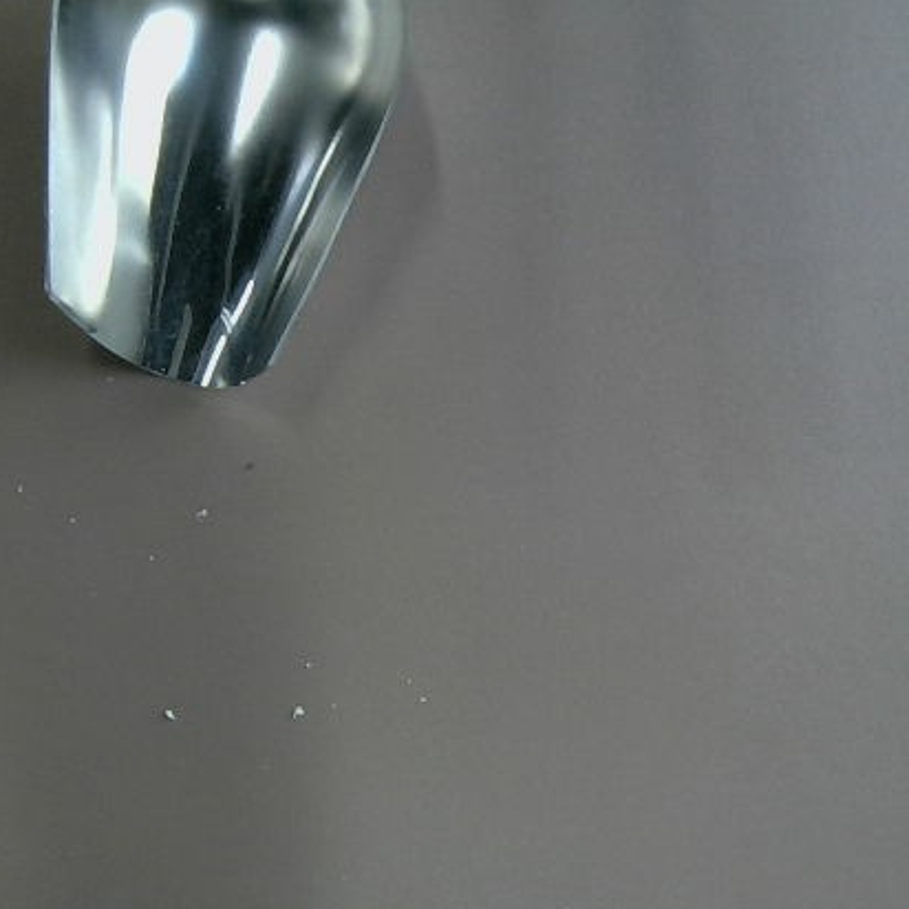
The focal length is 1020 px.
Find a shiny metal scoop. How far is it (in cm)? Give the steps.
Location: (212, 162)
Opposite edges: (47, 175), (362, 175)
Size in pixels = 362 − 47 = 315 px
Actual size ≈ 8.8 cm
Distance = focal length × actual size ÷ size in pixels = 1020 × 8.8 ÷ 315 = 28.5 cm
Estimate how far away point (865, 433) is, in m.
0.319
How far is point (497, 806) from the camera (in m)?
0.317
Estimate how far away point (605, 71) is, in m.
0.318
